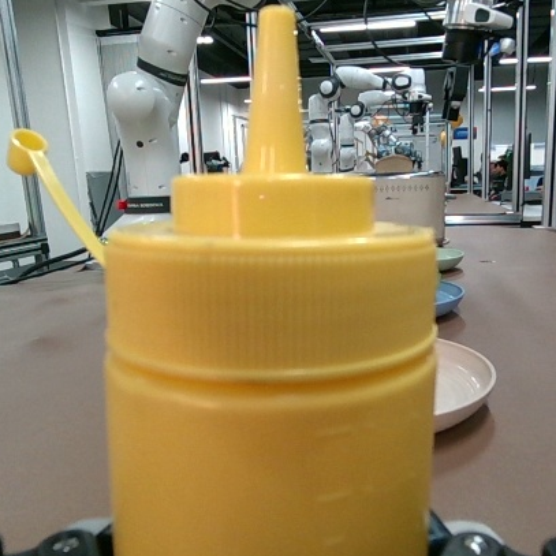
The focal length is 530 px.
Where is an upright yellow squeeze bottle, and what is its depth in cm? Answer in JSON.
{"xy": [272, 374], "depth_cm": 7.7}
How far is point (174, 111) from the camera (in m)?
1.128
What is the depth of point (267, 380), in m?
0.077
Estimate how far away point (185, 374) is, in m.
0.077
